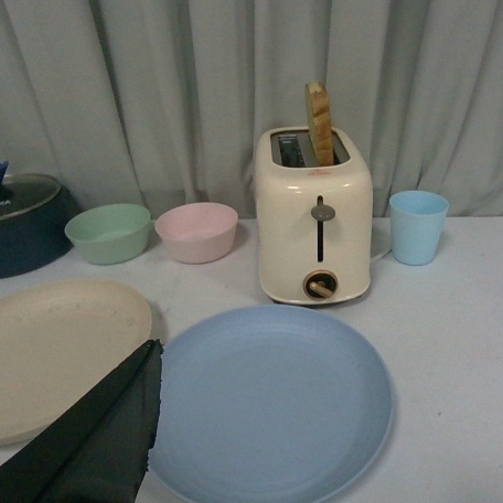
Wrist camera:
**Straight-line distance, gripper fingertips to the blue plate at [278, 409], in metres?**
0.318

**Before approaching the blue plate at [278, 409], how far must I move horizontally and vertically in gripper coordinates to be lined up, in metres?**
left 0.016, then down 0.255

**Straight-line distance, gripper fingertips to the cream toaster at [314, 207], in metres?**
0.350

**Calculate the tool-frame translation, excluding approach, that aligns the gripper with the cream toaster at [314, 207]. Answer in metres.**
right 0.019, then down 0.122

